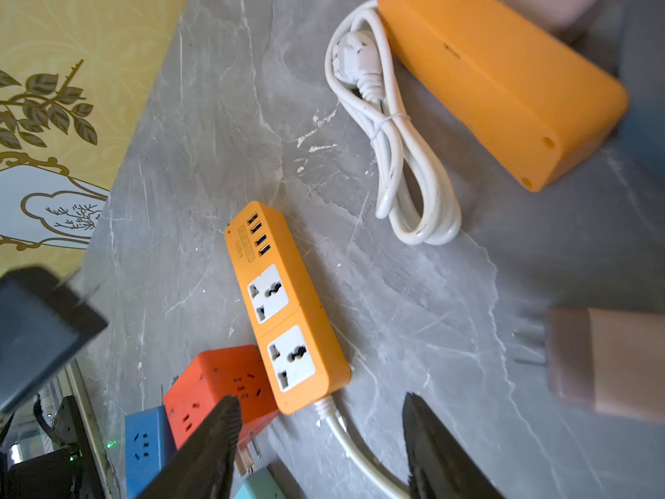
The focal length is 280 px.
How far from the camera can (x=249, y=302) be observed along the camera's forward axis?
22.4 cm

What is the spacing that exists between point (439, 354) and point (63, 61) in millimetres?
586

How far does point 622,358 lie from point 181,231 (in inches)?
15.05

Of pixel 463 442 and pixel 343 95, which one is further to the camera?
pixel 343 95

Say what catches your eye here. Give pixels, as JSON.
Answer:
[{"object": "white cord", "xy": [341, 434]}]

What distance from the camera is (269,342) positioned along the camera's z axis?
0.684ft

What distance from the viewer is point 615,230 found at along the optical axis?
15.3 centimetres

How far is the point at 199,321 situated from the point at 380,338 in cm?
20.2

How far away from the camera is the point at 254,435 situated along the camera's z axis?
0.231m

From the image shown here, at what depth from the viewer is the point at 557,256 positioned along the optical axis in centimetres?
16.3

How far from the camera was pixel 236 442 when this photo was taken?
0.091 m

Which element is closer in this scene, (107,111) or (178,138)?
(178,138)

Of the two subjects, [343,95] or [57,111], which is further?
[57,111]

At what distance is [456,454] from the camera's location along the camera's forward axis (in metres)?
0.070

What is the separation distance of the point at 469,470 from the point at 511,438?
0.124 m

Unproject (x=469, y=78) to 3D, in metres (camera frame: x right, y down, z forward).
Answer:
(0.074, -0.087, 0.158)

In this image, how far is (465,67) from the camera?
156mm

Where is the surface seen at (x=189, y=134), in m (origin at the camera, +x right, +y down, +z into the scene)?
(-0.191, -0.143, 0.362)
